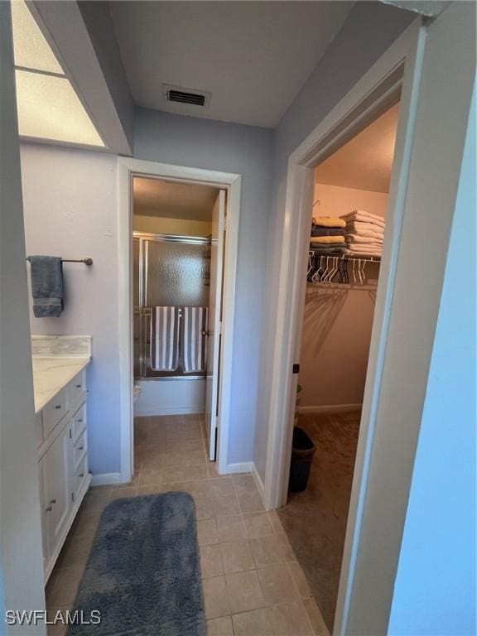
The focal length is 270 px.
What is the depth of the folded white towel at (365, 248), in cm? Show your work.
Endpoints: (347, 247), (382, 249)
Real size ~ 31.0 cm
Size in pixels = sqrt((382 - 347)**2 + (249 - 247)**2) = 35 px
Depth = focal length * real size / size in pixels = 270 * 31.0 / 35 = 239.1 cm
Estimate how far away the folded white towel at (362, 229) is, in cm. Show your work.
Endpoints: (346, 226), (384, 233)
Real size ~ 33.4 cm
Size in pixels = sqrt((384 - 346)**2 + (233 - 226)**2) = 39 px
Depth = focal length * real size / size in pixels = 270 * 33.4 / 39 = 231.2 cm
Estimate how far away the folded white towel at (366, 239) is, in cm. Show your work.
Endpoints: (345, 237), (383, 241)
Real size ~ 32.8 cm
Size in pixels = sqrt((383 - 345)**2 + (241 - 237)**2) = 38 px
Depth = focal length * real size / size in pixels = 270 * 32.8 / 38 = 233.1 cm
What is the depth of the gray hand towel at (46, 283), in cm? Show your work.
Endpoints: (44, 255), (49, 317)
Real size ~ 36.3 cm
Size in pixels = sqrt((49 - 44)**2 + (317 - 255)**2) = 62 px
Depth = focal length * real size / size in pixels = 270 * 36.3 / 62 = 158.1 cm
